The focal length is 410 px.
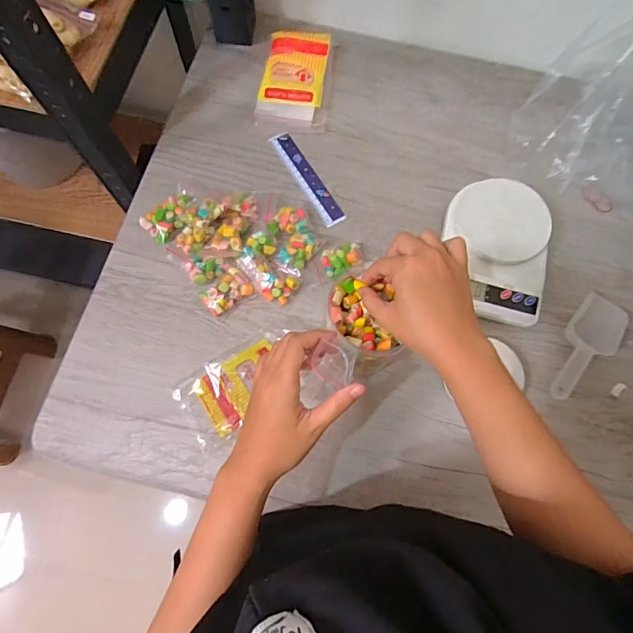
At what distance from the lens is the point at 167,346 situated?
475 millimetres

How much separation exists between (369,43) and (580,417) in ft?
1.946

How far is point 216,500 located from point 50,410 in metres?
0.259

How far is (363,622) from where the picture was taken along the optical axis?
0.598ft

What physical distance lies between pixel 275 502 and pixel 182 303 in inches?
9.69

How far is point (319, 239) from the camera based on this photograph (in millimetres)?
515

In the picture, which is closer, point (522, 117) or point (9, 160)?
point (522, 117)

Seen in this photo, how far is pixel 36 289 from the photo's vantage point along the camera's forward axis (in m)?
1.254

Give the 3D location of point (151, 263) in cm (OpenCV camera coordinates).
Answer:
(-20.4, -6.5, 50.9)

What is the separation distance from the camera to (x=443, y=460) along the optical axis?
44.7 cm

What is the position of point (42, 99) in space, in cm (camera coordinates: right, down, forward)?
(-29.4, -23.3, 44.2)

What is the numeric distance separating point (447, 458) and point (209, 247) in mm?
364

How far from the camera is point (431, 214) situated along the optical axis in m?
0.541

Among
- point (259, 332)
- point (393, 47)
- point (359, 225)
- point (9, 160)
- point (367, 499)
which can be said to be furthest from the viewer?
point (9, 160)

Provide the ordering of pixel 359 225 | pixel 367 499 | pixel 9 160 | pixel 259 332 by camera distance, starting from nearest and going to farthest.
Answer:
pixel 367 499 → pixel 259 332 → pixel 359 225 → pixel 9 160

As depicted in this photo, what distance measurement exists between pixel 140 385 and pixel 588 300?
53.6cm

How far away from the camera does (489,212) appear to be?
50.4 centimetres

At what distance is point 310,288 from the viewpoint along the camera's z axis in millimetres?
500

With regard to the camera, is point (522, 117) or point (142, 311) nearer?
point (142, 311)

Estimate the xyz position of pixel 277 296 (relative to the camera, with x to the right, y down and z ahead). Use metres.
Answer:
(-0.046, -0.025, 0.494)

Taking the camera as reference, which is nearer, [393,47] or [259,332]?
[259,332]

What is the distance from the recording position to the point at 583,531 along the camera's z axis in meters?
0.272
